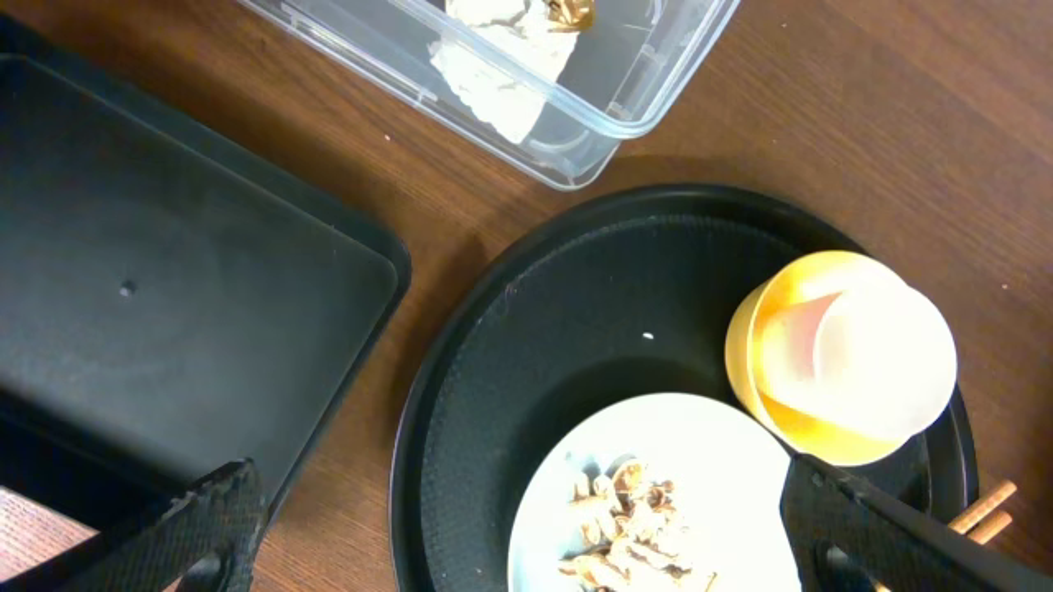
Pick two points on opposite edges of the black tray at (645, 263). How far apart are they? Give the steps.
Real span ≈ 29.8 cm
Opposite edges: (390, 511), (781, 202)
Apparent span = √((781 - 390)² + (511 - 202)²) = 498 px
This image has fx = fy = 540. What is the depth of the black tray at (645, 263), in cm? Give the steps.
Depth = focal length · real span / apparent span = 540 · 29.8 / 498 = 32.3 cm
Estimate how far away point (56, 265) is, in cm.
28.3
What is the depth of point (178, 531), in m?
0.072
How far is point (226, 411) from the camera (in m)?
0.289
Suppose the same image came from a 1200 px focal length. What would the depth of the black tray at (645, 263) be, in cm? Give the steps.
Depth = focal length · real span / apparent span = 1200 · 29.8 / 498 = 71.8 cm
